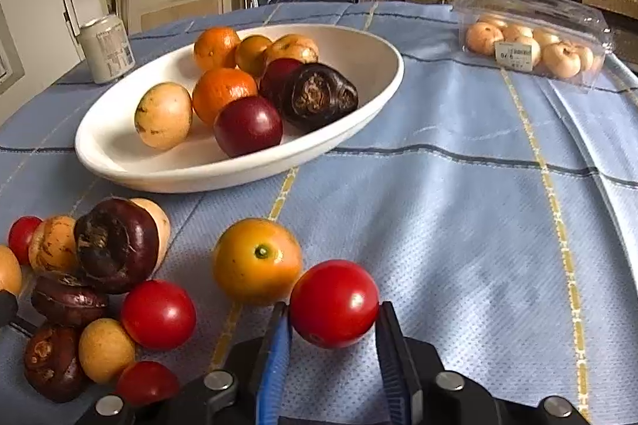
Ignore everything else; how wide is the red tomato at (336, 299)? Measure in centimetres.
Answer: 3.0 cm
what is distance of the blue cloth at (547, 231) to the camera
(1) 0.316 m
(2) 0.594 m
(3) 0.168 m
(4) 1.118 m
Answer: (3) 0.168 m
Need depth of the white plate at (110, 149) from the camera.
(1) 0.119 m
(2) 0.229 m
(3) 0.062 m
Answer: (2) 0.229 m
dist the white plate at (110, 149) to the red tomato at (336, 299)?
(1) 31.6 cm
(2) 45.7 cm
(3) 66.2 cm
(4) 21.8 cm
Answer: (4) 21.8 cm
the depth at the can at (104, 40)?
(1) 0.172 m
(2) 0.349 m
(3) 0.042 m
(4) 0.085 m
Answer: (2) 0.349 m
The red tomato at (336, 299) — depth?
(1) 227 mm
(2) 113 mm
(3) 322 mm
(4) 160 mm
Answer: (2) 113 mm
